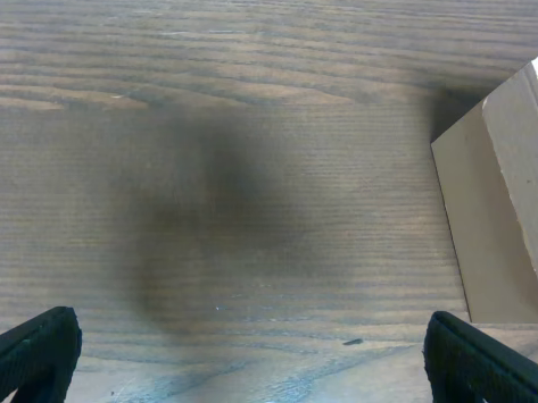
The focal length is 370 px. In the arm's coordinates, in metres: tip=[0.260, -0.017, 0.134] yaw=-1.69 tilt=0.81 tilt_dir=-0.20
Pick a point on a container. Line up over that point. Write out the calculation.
Container: pixel (519, 210)
Spot straight below the gripper: (227, 332)
Offset right in the image ≈ 0.157 m
Offset up in the image ≈ 0.063 m
Image right, in the arm's axes = (cos(yaw), sin(yaw)) = (cos(-1.69), sin(-1.69)) = (-0.119, -0.993)
Image up, in the arm's axes = (-sin(yaw), cos(yaw)) = (0.993, -0.119)
Move = offset right × image right + offset up × image up = 0.157 × (-0.119, -0.993) + 0.063 × (0.993, -0.119) = (0.044, -0.163) m
Target = tip + move = (0.260, -0.017) + (0.044, -0.163) = (0.304, -0.180) m
Distance to move = √(0.044² + (-0.163)²) = 0.169 m
Lined up before the move (within 0.02 m)? 0.169 ≥ 0.02, so no
